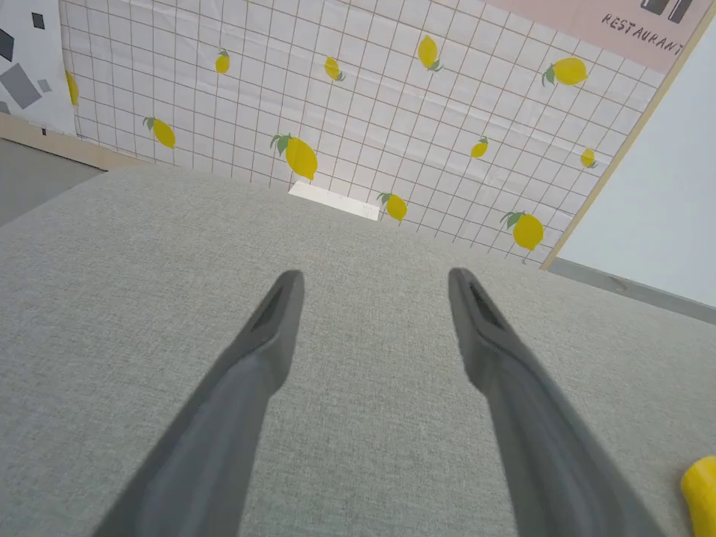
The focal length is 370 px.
camera range to the surface at 195,447: 2.3 in.
the surface at 452,411 vs the surface at 219,110 nearer: The surface at 452,411.
the surface at 174,123 camera range: 33.6 in.
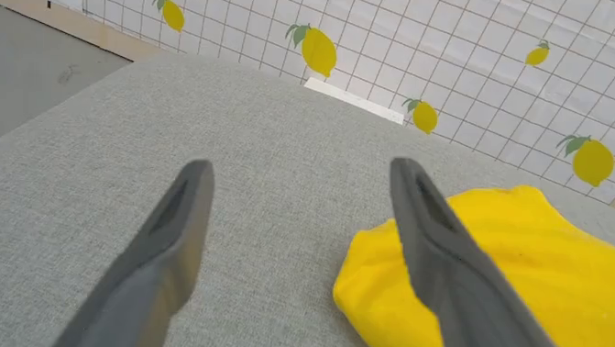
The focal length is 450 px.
camera range to the surface at 152,18: 38.5 in.
the surface at 44,247 vs the surface at 519,99 nearer: The surface at 44,247.
the surface at 276,203 camera range: 11.4 in.
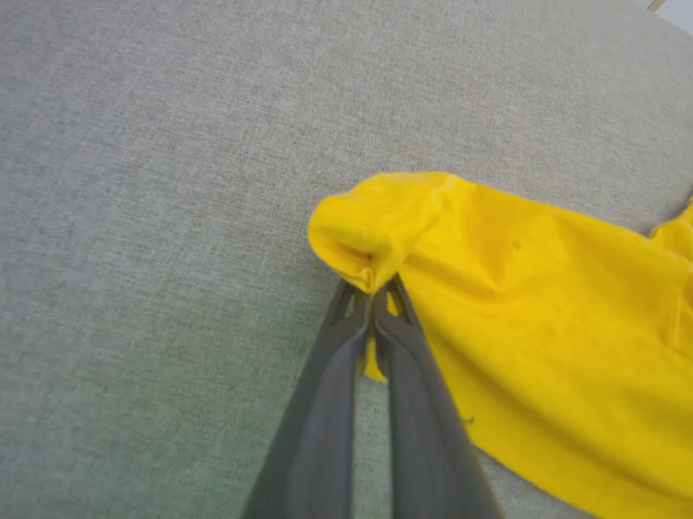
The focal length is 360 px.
camera range to the surface at 223,272: 4.7 in.
the surface at 245,289 vs the surface at 184,47 nearer: The surface at 245,289.
the surface at 497,298 camera range: 5.0 in.
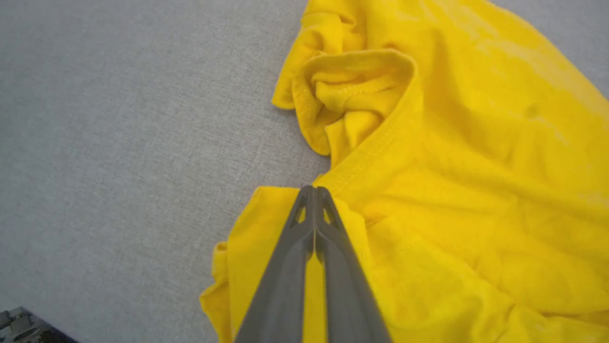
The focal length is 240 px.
camera range to the surface at 223,33: 7.1 in.
the surface at 279,128 camera range: 6.1 in.
